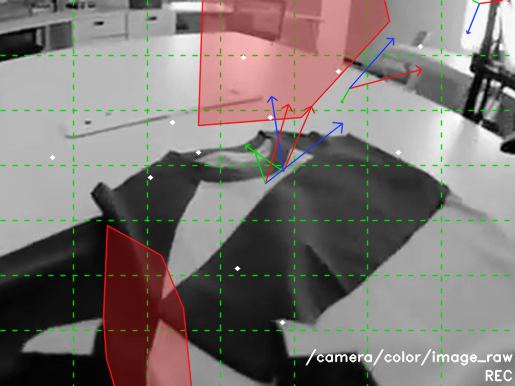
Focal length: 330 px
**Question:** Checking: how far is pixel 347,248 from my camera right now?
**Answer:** 23.7 centimeters

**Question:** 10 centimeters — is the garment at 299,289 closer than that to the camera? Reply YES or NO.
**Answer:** NO

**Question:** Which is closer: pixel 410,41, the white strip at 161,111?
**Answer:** the white strip at 161,111

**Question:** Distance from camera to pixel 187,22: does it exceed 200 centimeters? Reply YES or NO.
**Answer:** YES

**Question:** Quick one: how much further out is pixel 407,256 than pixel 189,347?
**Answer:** 9.0 centimeters

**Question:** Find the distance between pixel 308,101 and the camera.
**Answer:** 52.5 centimeters

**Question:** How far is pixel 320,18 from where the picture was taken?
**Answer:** 367.4 centimeters

